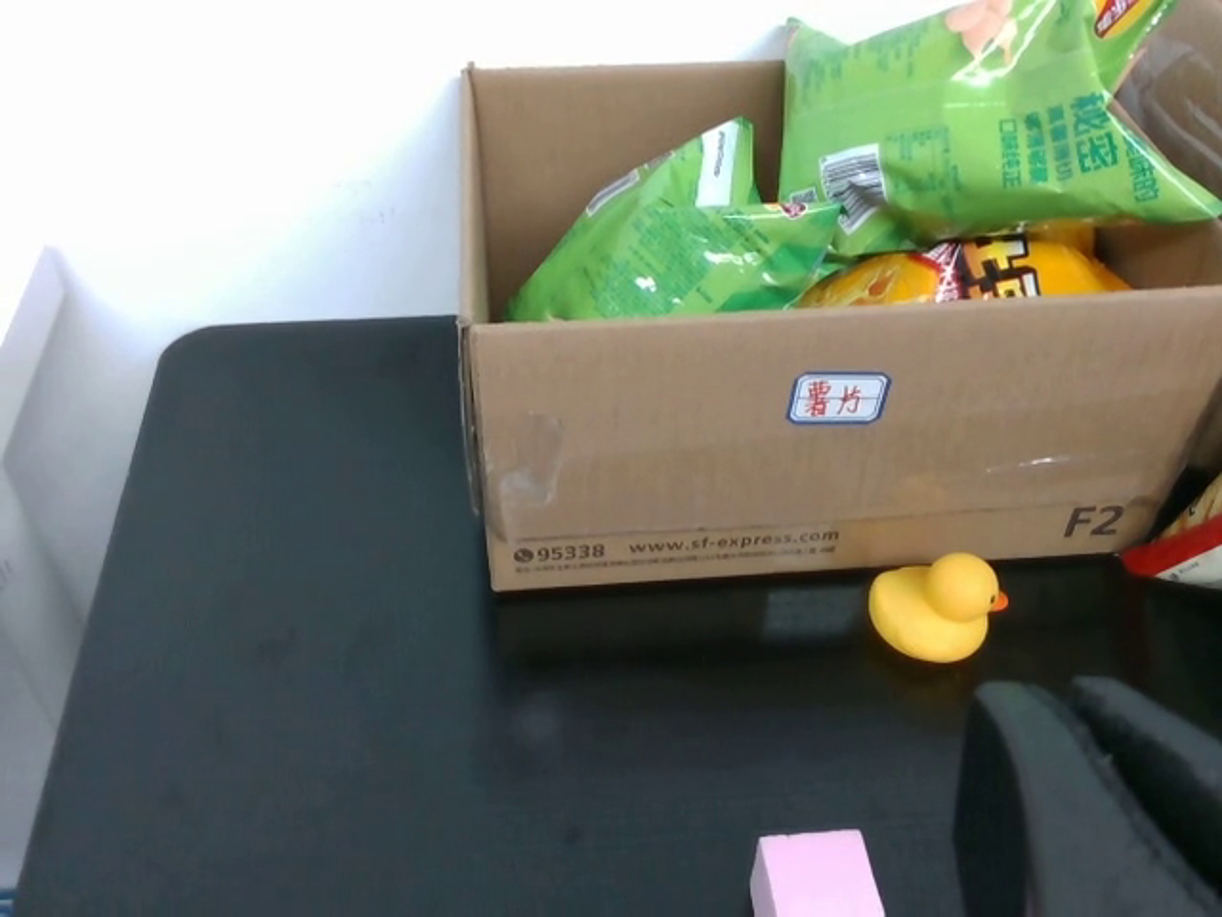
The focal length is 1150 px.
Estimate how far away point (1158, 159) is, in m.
0.45
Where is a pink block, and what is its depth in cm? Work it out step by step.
Location: (808, 874)
Opposite edges: (753, 873), (871, 873)
Size in the image = 871 − 753 = 118 px
Physical size ≈ 4.0 cm
Depth = focal length × physical size / size in the image = 1150 × 4.0 / 118 = 39.0 cm
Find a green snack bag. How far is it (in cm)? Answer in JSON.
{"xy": [676, 239], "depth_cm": 47.9}
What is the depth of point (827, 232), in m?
0.48
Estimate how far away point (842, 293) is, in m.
0.53
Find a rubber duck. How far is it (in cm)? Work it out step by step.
Location: (927, 610)
Opposite edges: (877, 629), (1004, 593)
Size in the image = √((1004 − 877)² + (629 − 593)²) = 132 px
Physical size ≈ 5.5 cm
Depth = focal length × physical size / size in the image = 1150 × 5.5 / 132 = 47.9 cm
